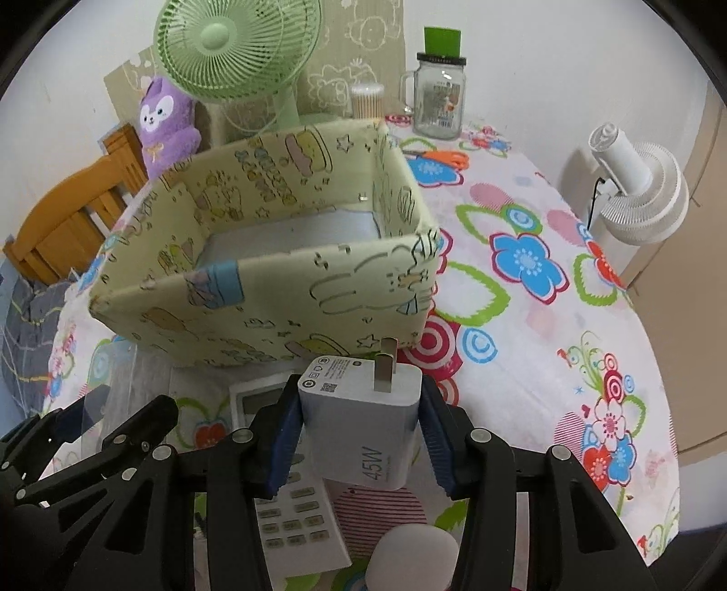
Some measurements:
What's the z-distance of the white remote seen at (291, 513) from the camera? Depth: 11.1 centimeters.
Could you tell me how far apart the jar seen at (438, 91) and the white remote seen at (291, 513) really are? Just about 47.1 centimeters.
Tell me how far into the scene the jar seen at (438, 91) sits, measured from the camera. 29.2 centimeters, roughly.
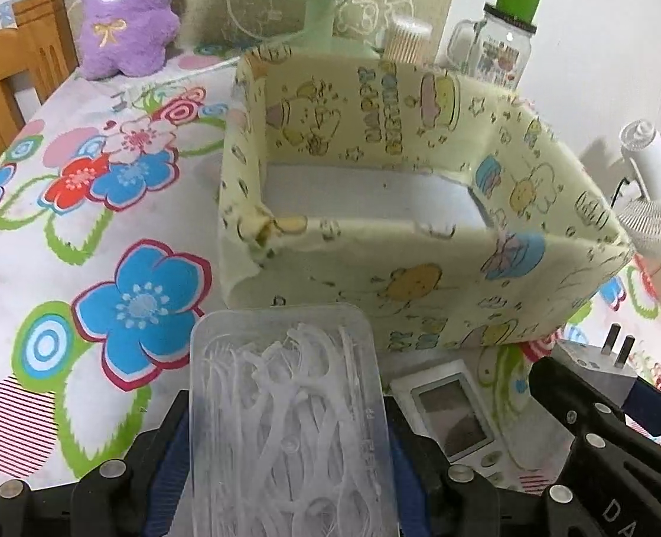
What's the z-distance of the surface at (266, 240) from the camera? Depth: 9.8 centimeters.
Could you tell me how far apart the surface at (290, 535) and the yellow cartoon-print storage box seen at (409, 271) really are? Just about 8.9 centimeters.
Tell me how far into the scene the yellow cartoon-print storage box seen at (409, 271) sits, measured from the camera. 11.9 centimeters, roughly.
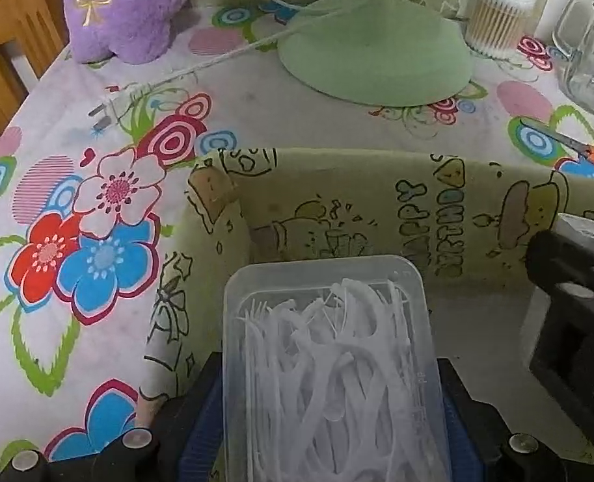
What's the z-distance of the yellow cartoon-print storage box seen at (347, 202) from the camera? Depth: 14.9 centimeters.
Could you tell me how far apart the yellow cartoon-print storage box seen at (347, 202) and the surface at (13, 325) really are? Just about 22.4 centimeters.
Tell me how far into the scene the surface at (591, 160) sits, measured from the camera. 26.2 centimeters, roughly.
